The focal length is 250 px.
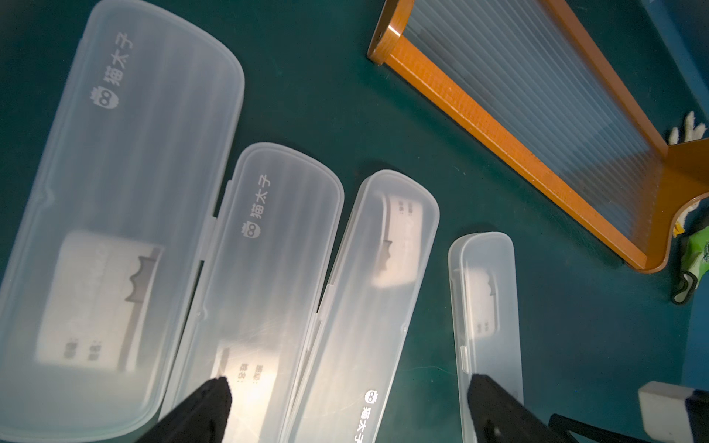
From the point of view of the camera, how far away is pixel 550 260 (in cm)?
29.7

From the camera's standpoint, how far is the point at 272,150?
0.160 m

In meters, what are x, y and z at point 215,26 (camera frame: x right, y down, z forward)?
(-0.085, -0.122, 0.156)

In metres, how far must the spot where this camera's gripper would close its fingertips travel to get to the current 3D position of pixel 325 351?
0.087

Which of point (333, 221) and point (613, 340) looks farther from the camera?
point (613, 340)

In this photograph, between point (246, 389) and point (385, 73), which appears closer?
point (246, 389)

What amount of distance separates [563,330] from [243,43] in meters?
0.437

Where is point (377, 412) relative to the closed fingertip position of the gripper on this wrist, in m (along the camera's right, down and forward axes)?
(0.020, 0.078, 0.096)

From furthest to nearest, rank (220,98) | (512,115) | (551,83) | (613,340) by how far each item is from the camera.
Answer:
(613,340) → (551,83) → (512,115) → (220,98)

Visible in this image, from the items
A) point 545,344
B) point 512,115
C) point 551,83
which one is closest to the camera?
point 512,115

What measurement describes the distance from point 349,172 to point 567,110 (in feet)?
0.904

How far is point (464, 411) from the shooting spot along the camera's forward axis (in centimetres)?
24.4

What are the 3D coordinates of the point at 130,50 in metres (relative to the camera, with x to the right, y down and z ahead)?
(-0.115, -0.090, 0.130)

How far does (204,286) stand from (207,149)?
77 mm

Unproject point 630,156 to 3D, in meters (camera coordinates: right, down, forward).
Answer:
(0.377, -0.099, 0.334)

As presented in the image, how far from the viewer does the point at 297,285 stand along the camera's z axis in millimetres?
169

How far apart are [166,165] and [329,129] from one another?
10.6cm

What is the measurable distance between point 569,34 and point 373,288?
34.2 cm

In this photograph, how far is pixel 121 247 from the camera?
132mm

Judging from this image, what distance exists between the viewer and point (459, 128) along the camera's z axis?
236 millimetres

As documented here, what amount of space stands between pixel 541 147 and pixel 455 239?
0.465 ft

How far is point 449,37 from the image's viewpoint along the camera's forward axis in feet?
0.706

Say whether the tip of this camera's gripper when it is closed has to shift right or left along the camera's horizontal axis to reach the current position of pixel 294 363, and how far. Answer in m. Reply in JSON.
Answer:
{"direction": "left", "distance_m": 0.039}

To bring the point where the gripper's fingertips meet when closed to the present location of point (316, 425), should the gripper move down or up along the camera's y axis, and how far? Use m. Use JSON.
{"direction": "down", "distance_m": 0.074}

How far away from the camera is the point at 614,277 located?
358 millimetres

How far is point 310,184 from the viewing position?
17.1cm

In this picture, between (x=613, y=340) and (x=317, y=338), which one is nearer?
(x=317, y=338)
